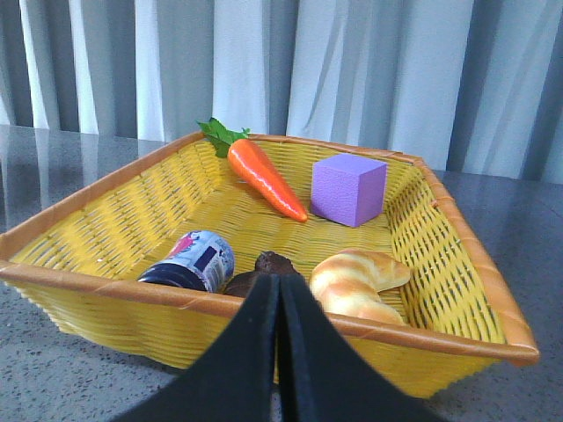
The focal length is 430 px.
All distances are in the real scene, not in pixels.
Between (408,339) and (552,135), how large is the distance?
69.0cm

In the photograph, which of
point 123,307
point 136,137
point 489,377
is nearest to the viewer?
point 123,307

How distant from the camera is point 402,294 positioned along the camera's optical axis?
35.0cm

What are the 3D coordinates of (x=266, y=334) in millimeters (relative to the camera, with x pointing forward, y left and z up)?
(83, 2, -25)

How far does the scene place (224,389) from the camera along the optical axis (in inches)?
2.53

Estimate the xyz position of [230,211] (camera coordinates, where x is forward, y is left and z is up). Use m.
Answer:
(0.477, 0.054, -0.012)

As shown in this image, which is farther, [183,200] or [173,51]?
[173,51]

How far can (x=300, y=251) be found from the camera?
16.03 inches

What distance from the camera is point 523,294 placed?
1.262 ft

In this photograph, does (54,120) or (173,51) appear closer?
(173,51)

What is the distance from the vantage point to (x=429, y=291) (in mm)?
316

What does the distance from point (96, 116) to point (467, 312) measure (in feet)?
2.323

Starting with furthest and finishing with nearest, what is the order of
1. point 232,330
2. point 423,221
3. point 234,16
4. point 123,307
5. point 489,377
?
point 234,16 > point 423,221 > point 489,377 > point 123,307 > point 232,330

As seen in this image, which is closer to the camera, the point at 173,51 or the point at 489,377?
the point at 489,377

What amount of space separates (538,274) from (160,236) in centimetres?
36.1

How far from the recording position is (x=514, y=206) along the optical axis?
0.600 metres

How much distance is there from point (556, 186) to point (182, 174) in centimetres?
59.8

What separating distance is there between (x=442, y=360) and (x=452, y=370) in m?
0.013

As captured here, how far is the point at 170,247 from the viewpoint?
39.0 cm

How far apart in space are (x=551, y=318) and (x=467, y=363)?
19.0cm

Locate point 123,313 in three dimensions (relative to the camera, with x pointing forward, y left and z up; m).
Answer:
(0.224, 0.080, -0.058)

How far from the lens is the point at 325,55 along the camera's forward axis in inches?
26.82

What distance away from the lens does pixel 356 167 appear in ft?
1.509
